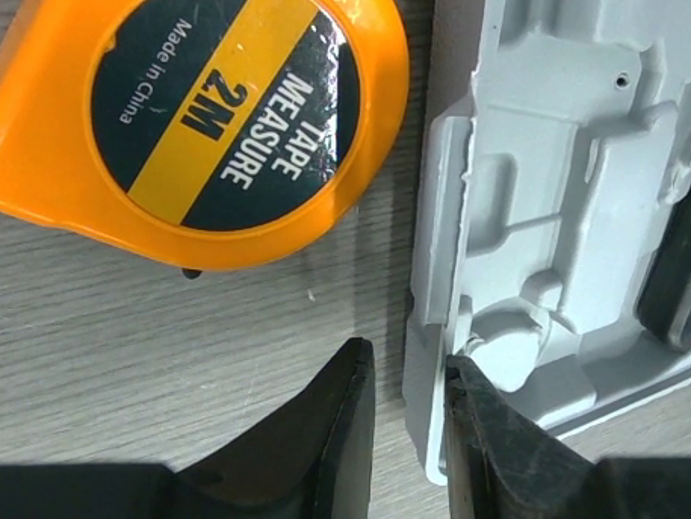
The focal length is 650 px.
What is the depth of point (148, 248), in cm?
10.5
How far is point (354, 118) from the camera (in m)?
0.11
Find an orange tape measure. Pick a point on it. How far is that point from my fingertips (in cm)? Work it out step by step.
Where the fingertips would meet: at (404, 361), depth: about 14.9 cm
Orange tape measure: at (180, 126), depth: about 9.6 cm
Ahead = object depth - fingertip depth = 9.6 - 14.9 = -5.3 cm
Right of the fingertips: about -3.2 cm
Down from the fingertips: about -4.1 cm
Straight-line distance = sqrt(ahead^2 + right^2 + down^2) = sqrt((-5.3)^2 + (-3.2)^2 + (-4.1)^2) = 7.4 cm
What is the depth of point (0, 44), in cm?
9.0
